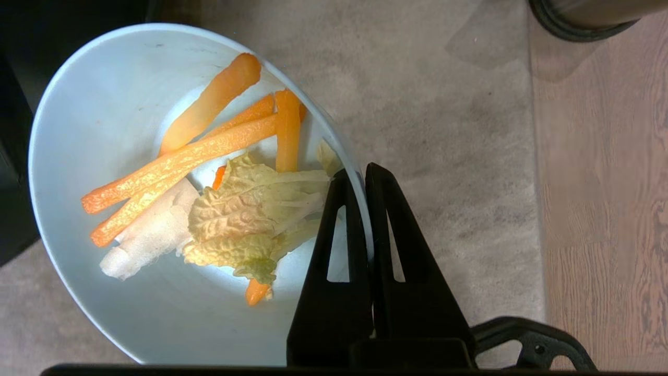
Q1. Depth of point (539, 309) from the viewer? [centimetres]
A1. Maybe 81.7 centimetres.

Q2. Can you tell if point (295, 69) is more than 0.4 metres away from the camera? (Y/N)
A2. Y

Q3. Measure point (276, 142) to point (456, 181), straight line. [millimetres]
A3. Approximately 689 millimetres.

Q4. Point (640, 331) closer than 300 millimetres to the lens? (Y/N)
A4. N

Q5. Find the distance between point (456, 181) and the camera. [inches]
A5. I'd say 29.6 inches.

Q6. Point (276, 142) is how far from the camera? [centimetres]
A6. Roughly 12.9 centimetres from the viewpoint.

